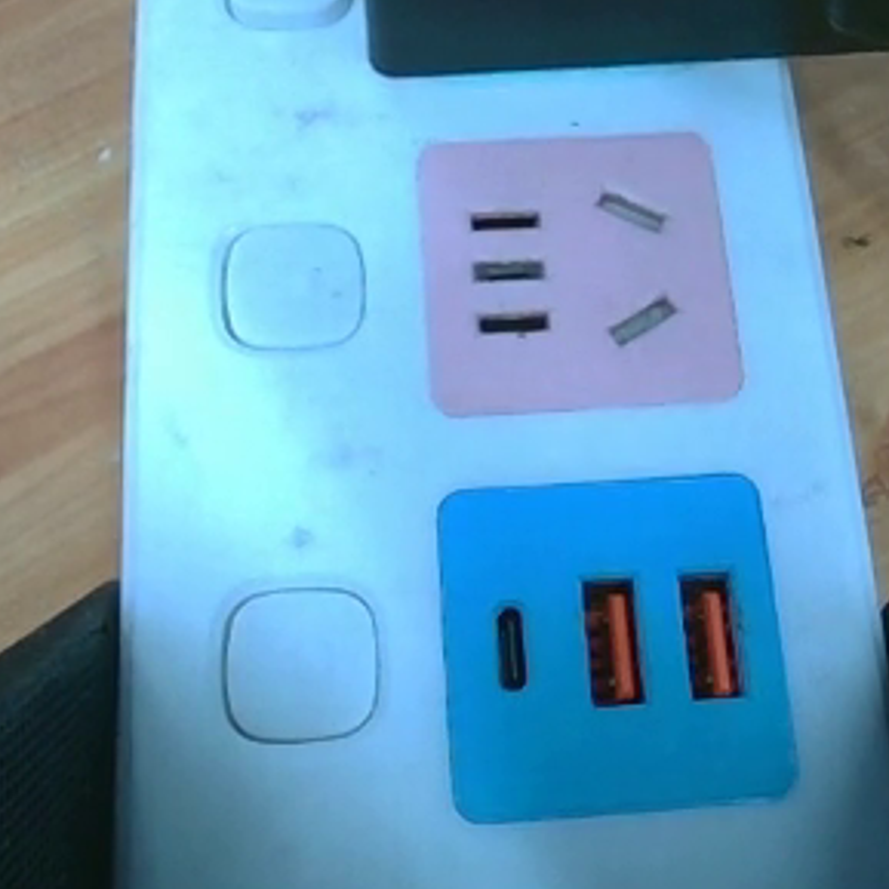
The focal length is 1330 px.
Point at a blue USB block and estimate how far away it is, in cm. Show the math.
Pixel: (610, 610)
Edge pixels: (446, 660), (780, 637)
Apparent size = √((780 - 446)² + (660 - 637)²) = 335 px
Real size ≈ 3.3 cm
Distance = focal length · real size / apparent size = 1330 · 3.3 / 335 = 13.1 cm
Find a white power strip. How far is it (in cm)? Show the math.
Pixel: (512, 749)
Edge pixels: (130, 388), (843, 401)
Apparent size = √((843 - 130)² + (401 - 388)²) = 713 px
Real size ≈ 7.5 cm
Distance = focal length · real size / apparent size = 1330 · 7.5 / 713 = 14.0 cm
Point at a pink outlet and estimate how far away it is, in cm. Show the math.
Pixel: (576, 223)
Edge pixels: (427, 282), (728, 266)
Apparent size = √((728 - 427)² + (282 - 266)²) = 301 px
Real size ≈ 3.3 cm
Distance = focal length · real size / apparent size = 1330 · 3.3 / 301 = 14.6 cm
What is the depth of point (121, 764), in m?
0.128
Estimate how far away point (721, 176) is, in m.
0.149
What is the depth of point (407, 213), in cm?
14.6
